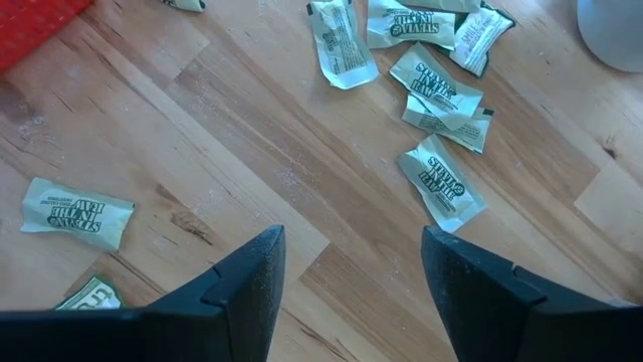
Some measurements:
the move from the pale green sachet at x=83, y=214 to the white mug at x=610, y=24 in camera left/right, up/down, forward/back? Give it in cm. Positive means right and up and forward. +33.0, +12.1, +1.3
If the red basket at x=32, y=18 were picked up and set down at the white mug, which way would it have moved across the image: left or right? right
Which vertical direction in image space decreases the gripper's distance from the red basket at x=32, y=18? up
